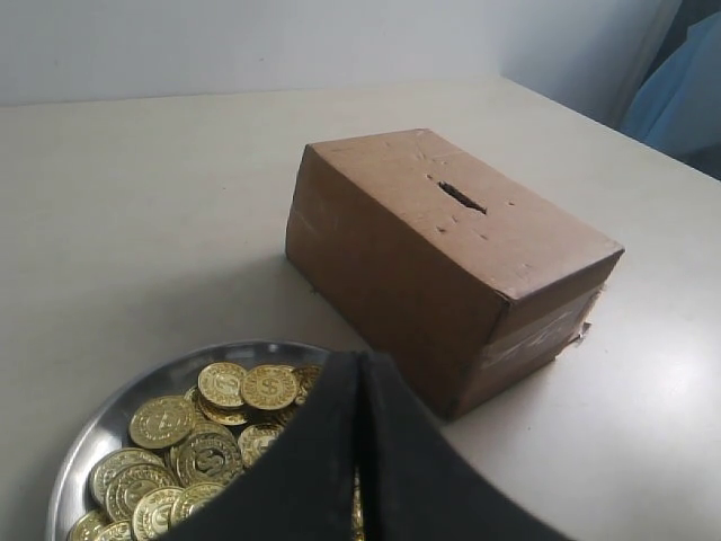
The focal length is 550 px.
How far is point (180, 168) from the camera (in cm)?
58.0
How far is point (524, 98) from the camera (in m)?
1.026
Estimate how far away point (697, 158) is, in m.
1.586
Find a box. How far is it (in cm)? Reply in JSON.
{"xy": [439, 258], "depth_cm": 33.1}
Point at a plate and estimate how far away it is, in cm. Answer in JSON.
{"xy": [114, 410], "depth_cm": 31.3}
